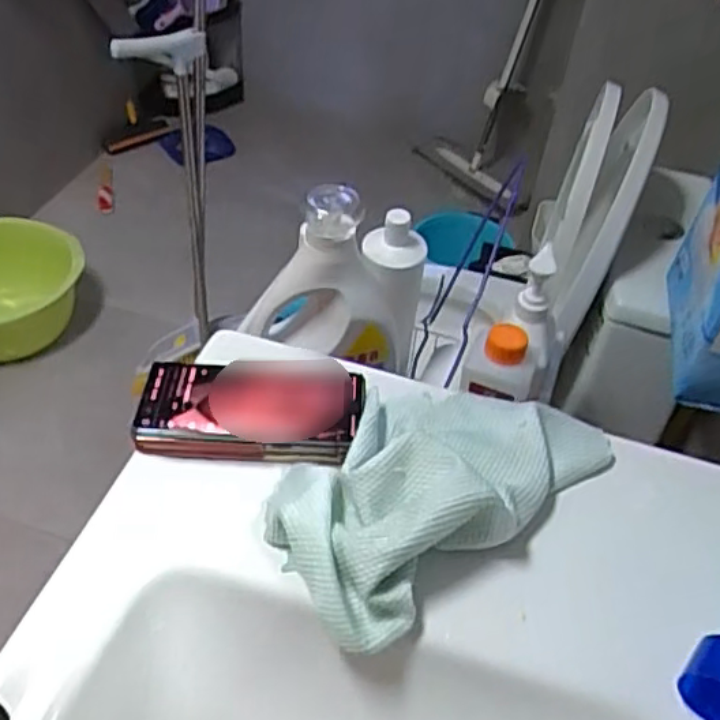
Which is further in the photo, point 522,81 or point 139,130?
point 139,130

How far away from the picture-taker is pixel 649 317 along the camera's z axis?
941mm

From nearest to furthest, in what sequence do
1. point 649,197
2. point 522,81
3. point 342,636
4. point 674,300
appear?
point 342,636
point 674,300
point 649,197
point 522,81

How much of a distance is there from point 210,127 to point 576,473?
7.205 ft

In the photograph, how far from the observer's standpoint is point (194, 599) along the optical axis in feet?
1.560

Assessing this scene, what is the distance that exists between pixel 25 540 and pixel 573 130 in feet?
4.308

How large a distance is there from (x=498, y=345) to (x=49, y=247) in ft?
4.173

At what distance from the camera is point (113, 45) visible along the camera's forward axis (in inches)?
42.19

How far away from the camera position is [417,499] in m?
0.472

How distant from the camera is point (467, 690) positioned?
18.45 inches

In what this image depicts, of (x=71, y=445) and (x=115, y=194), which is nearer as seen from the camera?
(x=71, y=445)

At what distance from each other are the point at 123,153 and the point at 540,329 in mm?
1862

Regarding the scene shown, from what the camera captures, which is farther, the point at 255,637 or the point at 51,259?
the point at 51,259

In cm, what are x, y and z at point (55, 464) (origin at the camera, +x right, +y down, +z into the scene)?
(-62.4, 21.3, 155.9)

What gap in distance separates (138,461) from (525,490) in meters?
0.265

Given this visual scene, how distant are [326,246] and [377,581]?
0.386 m

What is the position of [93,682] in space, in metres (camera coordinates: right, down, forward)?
(-0.166, 0.201, 0.474)

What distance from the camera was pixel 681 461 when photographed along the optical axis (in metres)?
0.560

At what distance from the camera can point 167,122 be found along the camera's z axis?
2330 millimetres

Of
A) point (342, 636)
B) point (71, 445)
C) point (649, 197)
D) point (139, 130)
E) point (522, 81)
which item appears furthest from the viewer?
point (139, 130)

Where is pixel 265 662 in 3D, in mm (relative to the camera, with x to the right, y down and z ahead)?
(-61, 193, 488)

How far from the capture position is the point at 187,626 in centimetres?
47.9

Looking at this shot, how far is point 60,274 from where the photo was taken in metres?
1.668
